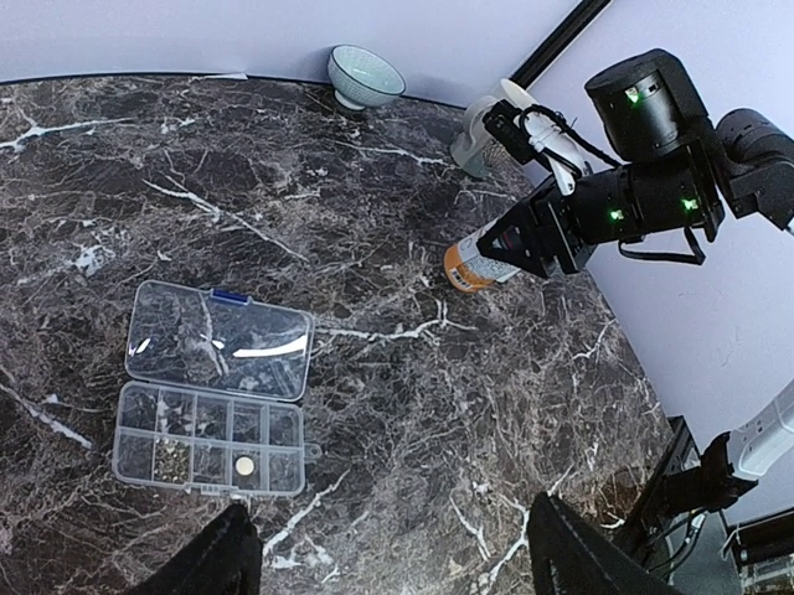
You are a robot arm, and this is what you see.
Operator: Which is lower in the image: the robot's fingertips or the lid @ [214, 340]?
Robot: The robot's fingertips
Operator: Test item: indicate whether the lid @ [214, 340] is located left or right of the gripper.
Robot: Left
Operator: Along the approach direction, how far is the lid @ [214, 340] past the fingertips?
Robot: 19.8 cm
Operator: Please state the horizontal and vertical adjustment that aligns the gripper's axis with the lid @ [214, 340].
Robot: Left by 13.2 cm / down by 6.3 cm
